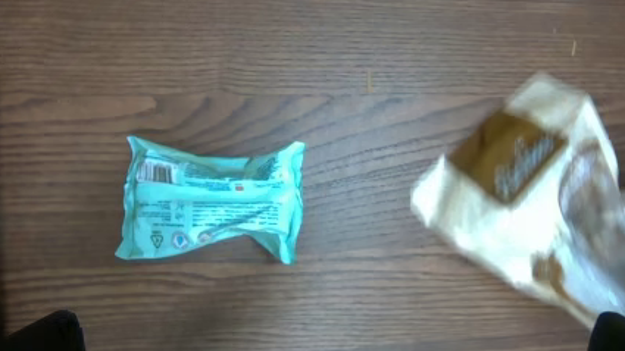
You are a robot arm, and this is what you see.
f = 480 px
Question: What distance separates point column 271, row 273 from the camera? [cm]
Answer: 35.6

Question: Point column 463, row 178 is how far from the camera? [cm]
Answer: 37.6

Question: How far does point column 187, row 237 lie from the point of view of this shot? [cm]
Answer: 32.4

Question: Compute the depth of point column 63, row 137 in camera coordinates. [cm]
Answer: 34.4

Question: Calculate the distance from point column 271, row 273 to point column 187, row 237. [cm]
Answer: 6.9

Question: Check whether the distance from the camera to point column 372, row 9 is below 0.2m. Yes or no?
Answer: No.

